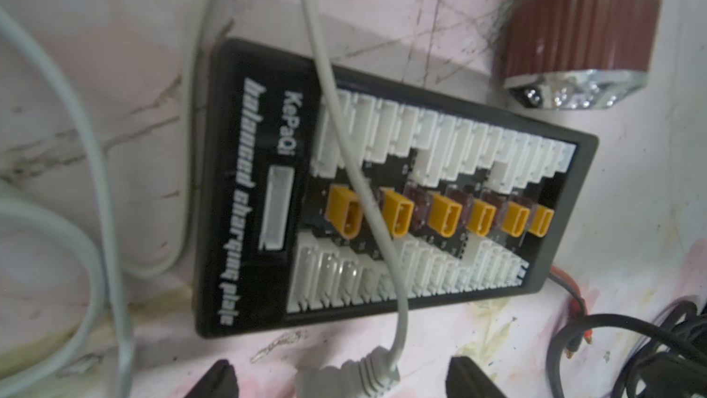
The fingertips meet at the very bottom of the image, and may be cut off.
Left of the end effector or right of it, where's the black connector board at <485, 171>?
I'd say right.
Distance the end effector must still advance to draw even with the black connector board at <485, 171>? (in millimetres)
39 millimetres more.
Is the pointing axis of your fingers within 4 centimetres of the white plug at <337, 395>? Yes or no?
yes
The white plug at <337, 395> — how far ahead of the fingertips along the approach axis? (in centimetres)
Looks like 0.5 centimetres.
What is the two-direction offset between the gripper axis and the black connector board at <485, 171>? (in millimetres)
Shift 49 millimetres to the right and 46 millimetres up.
